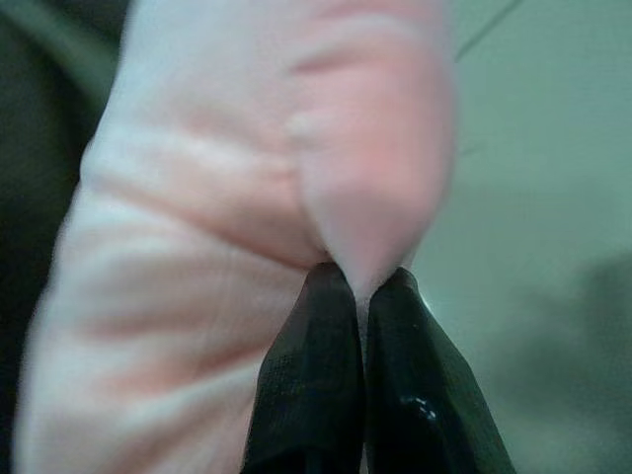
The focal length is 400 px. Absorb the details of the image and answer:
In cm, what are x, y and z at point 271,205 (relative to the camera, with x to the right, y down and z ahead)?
(-1.1, -0.8, 9.7)

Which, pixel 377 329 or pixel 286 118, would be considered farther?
pixel 286 118

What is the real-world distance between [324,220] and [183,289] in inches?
1.52

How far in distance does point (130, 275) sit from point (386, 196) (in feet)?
0.214

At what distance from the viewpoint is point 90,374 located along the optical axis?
0.091m

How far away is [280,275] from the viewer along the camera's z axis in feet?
0.323

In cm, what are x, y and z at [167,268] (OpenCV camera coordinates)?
(-3.7, 0.7, 9.8)

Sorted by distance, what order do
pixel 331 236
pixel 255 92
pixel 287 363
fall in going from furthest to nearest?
pixel 255 92 > pixel 331 236 > pixel 287 363

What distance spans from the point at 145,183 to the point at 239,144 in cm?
2.8

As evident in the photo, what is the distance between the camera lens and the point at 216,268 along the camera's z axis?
0.099 metres

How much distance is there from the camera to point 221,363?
0.090 meters

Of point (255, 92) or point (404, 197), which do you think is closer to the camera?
point (404, 197)

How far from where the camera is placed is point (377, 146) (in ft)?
0.300

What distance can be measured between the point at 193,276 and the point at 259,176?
2.9cm

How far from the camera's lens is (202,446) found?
3.14 inches

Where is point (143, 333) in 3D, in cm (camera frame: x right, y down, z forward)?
(-4.1, 2.3, 9.5)

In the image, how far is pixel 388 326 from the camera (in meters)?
0.068

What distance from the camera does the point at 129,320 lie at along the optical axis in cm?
9.7

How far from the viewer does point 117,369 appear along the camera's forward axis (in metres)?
0.091

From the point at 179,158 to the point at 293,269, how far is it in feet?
0.146

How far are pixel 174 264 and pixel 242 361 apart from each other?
2.9cm

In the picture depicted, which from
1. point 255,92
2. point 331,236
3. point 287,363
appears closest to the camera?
point 287,363

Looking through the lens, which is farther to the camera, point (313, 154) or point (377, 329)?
point (313, 154)
